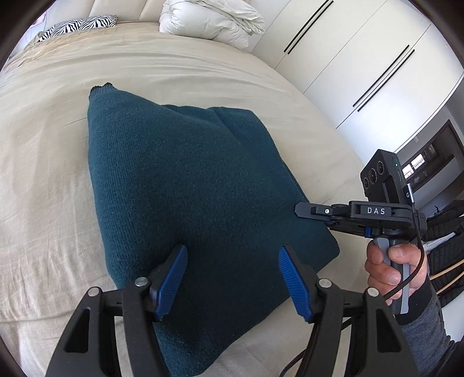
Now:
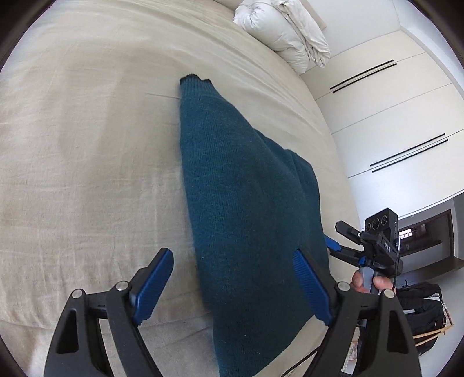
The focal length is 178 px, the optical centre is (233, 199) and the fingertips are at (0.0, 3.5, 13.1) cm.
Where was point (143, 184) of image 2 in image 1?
[64, 190]
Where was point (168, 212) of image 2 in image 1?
[84, 205]
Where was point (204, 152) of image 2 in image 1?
[102, 144]
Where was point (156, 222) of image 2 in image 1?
[75, 216]
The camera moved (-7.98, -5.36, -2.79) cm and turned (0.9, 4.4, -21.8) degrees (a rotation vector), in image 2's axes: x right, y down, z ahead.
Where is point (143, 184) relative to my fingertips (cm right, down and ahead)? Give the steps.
Same point in image 1: (64, 190)
Lens distortion: too large to triangulate
Depth by eye ≈ 12.3 cm
Right of the camera ≈ -6.8 cm
Down from the camera ≈ -1.2 cm
From the fingertips = (right, down, depth) - fingertips = (-6.8, -1.2, 12.3) - (0.0, 3.5, 13.1) = (-6.8, -4.7, -0.8) cm
Would the fingertips close on that exact spot? no
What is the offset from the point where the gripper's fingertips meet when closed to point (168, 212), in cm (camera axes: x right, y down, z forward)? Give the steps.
Same point in image 1: (84, 205)
Lens distortion: too large to triangulate
Depth by eye ≈ 13.1 cm
Right of the camera ≈ -5.0 cm
Down from the camera ≈ 1.0 cm
From the fingertips = (right, down, depth) - fingertips = (-5.0, 1.0, 13.1) - (0.0, 3.5, 13.1) = (-5.0, -2.5, 0.0) cm
Would the fingertips close on that exact spot? no
